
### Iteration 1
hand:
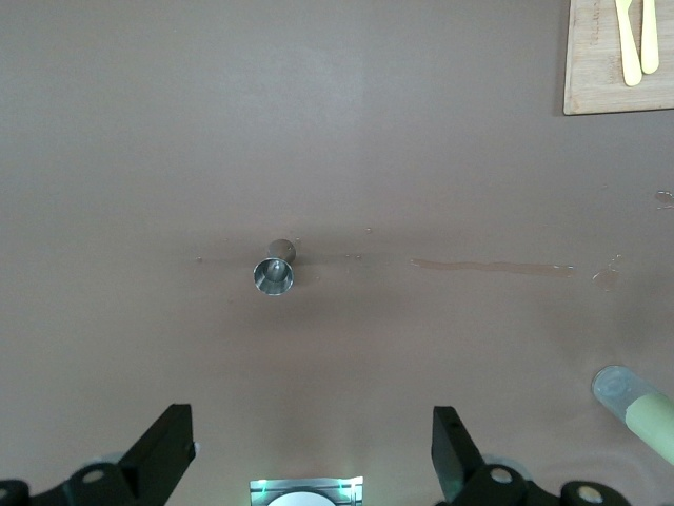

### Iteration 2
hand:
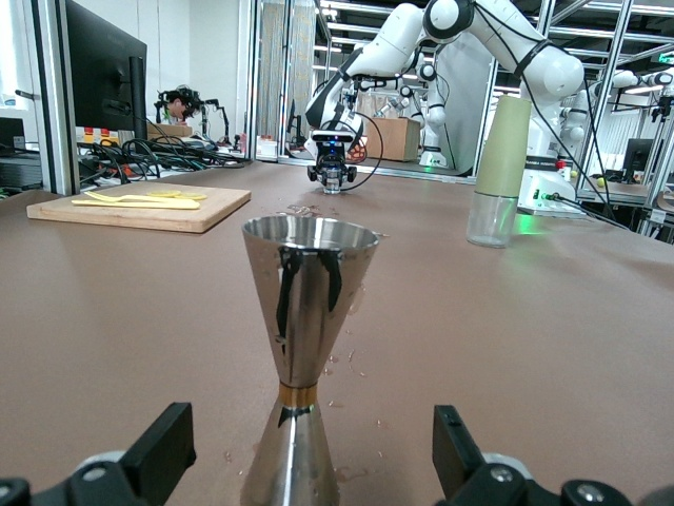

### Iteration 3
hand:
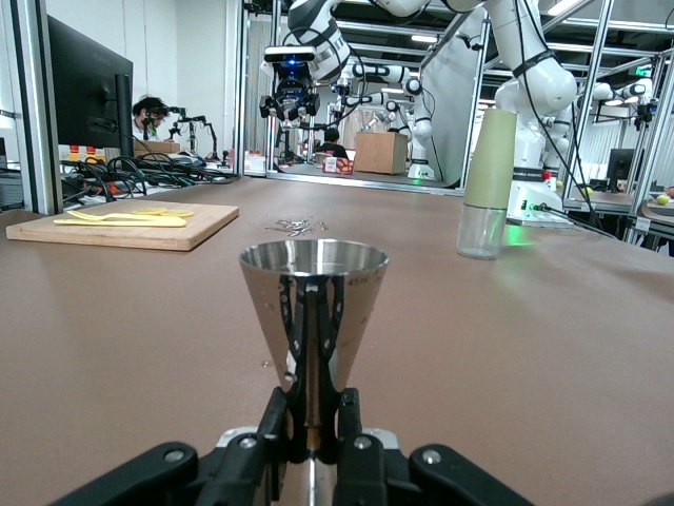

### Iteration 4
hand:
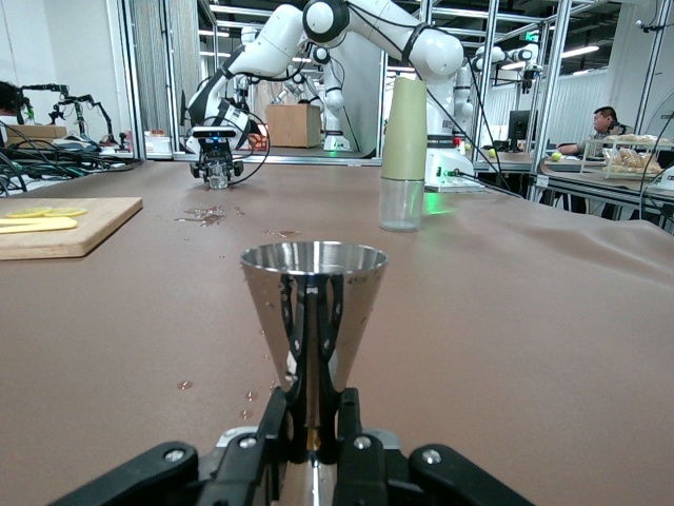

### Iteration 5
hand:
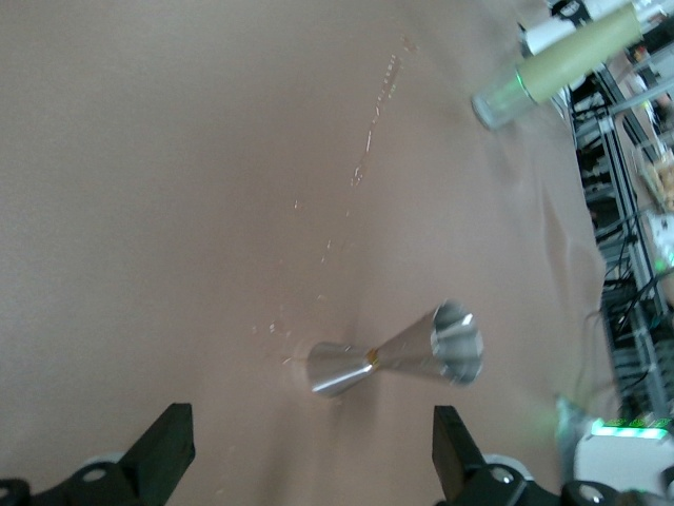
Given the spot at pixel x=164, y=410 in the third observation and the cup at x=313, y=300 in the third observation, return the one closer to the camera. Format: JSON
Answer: {"answer": "cup at x=313, y=300 in the third observation"}
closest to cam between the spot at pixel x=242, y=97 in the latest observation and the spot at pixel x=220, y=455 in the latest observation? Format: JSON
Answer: {"answer": "spot at pixel x=220, y=455 in the latest observation"}
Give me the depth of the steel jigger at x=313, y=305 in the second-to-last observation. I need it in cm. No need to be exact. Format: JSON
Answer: {"answer_cm": 11}
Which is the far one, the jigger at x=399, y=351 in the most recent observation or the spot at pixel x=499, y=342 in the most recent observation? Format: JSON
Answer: {"answer": "spot at pixel x=499, y=342 in the most recent observation"}
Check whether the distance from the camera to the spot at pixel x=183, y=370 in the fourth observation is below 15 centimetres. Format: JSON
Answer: {"answer": false}
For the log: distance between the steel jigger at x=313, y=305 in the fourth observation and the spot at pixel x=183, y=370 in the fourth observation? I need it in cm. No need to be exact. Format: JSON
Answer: {"answer_cm": 20}
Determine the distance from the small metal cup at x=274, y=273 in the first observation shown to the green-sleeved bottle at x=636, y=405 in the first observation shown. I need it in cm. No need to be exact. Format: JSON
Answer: {"answer_cm": 57}
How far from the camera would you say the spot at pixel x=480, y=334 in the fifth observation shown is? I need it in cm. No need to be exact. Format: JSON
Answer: {"answer_cm": 47}
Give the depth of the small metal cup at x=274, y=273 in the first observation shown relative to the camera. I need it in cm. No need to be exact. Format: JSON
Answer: {"answer_cm": 53}
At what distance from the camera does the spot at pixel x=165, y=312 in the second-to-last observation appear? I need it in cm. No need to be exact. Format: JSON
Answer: {"answer_cm": 35}
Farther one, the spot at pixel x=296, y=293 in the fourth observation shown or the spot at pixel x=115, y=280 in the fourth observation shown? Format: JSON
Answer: {"answer": "spot at pixel x=115, y=280 in the fourth observation shown"}
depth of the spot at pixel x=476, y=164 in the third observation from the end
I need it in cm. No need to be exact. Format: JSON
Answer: {"answer_cm": 66}
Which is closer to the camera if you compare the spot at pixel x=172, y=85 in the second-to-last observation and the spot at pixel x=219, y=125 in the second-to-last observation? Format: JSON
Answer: {"answer": "spot at pixel x=219, y=125 in the second-to-last observation"}
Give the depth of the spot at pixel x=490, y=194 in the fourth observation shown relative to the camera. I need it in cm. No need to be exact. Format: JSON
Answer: {"answer_cm": 112}
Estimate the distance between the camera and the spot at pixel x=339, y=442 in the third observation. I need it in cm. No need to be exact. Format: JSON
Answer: {"answer_cm": 12}
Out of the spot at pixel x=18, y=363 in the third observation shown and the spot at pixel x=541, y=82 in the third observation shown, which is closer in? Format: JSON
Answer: {"answer": "spot at pixel x=18, y=363 in the third observation shown"}
